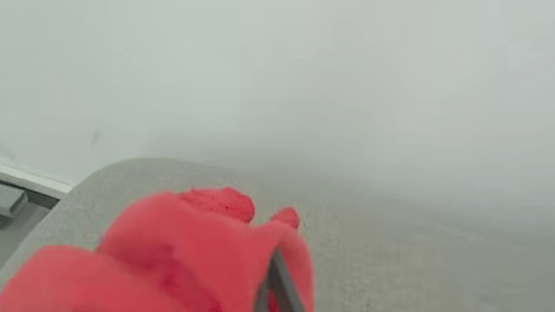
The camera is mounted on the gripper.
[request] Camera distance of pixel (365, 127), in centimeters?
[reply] 50.3 cm
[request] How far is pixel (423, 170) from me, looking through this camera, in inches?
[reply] 20.2 in
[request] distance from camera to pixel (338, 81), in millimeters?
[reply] 482 mm
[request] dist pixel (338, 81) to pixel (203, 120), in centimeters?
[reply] 16.2 cm
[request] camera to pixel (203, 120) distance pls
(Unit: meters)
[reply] 0.563 m
